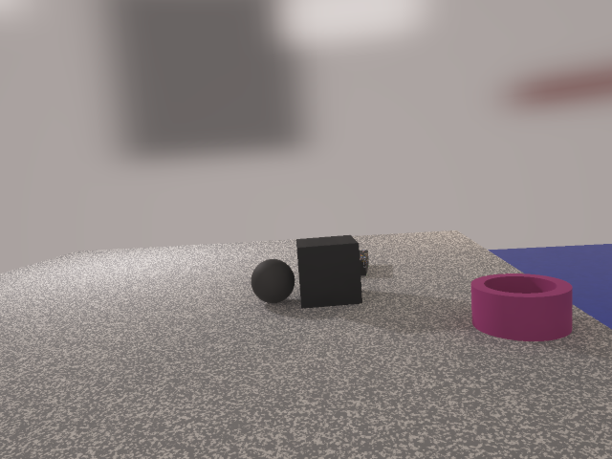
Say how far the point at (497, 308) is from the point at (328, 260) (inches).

9.3

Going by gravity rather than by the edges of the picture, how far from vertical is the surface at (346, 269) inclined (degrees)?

0

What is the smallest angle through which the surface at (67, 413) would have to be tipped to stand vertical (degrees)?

90

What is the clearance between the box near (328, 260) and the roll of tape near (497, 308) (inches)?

6.2

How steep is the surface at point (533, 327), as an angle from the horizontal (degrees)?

90

